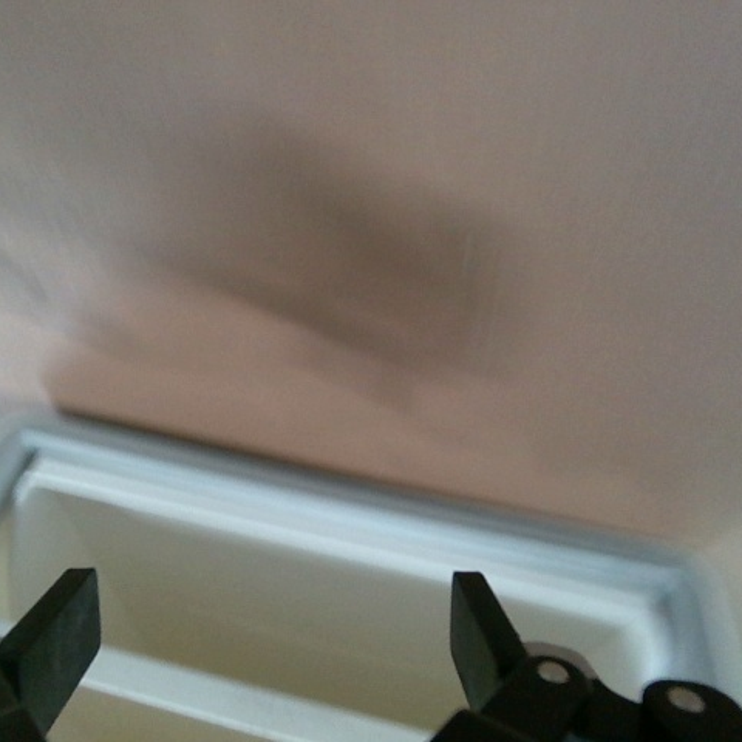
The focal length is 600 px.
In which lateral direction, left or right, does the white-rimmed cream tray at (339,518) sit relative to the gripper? Right.
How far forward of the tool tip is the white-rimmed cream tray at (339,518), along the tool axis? 6.5 centimeters.
